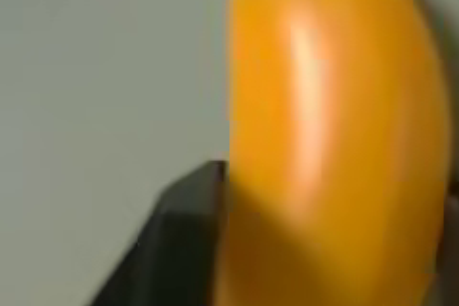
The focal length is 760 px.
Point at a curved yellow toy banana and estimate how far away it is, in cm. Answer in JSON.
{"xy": [339, 88], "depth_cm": 11.0}
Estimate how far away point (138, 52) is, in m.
0.16
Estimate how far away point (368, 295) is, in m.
0.12
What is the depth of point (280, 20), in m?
0.11
